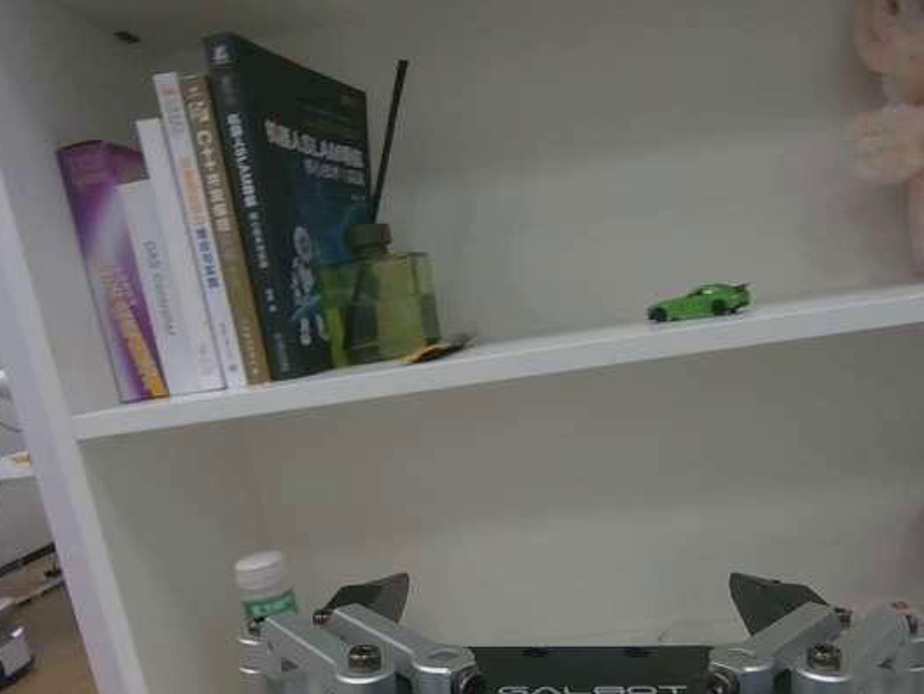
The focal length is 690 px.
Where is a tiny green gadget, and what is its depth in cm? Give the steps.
Location: (699, 303)
Edge pixels: (648, 309), (750, 295)
Apparent size = √((750 − 648)² + (309 − 295)²) = 103 px
True size ≈ 8.1 cm
Distance = focal length × true size / apparent size = 690 × 8.1 / 103 = 54.3 cm
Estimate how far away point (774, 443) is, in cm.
72.2
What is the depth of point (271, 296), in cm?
53.8
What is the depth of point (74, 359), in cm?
52.6
